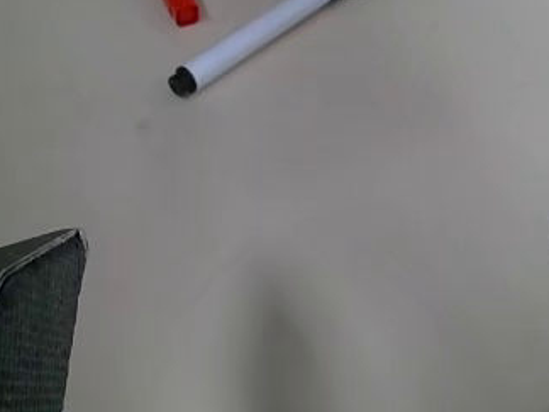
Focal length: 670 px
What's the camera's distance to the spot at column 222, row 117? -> approximately 8.5 inches
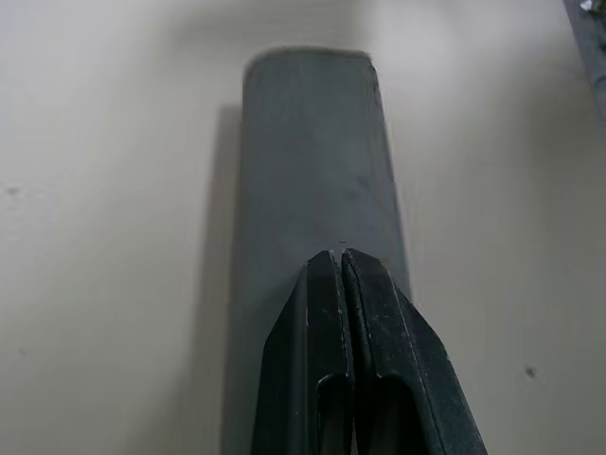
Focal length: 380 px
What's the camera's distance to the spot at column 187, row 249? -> approximately 5.6 inches
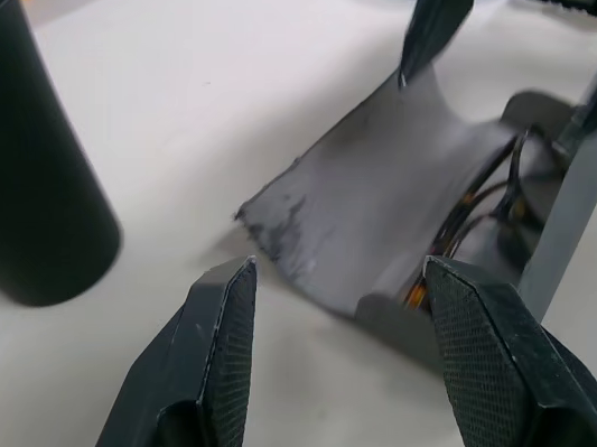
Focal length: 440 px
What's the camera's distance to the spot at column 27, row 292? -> approximately 7.6 inches
